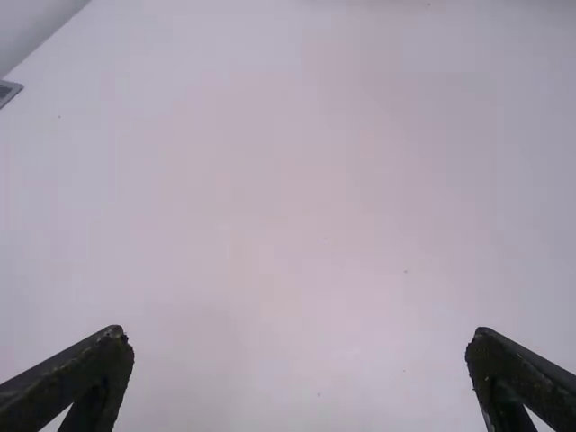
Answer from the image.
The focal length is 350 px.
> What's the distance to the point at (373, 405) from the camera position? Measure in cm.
Its depth is about 18.1 cm.
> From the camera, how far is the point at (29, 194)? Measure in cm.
The point at (29, 194) sits about 26.3 cm away.
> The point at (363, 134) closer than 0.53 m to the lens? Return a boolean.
true
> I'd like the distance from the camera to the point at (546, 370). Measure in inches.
Roughly 2.7 in.
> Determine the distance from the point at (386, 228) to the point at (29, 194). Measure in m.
Somewhere around 0.265 m.
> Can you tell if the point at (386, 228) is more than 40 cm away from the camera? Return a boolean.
false
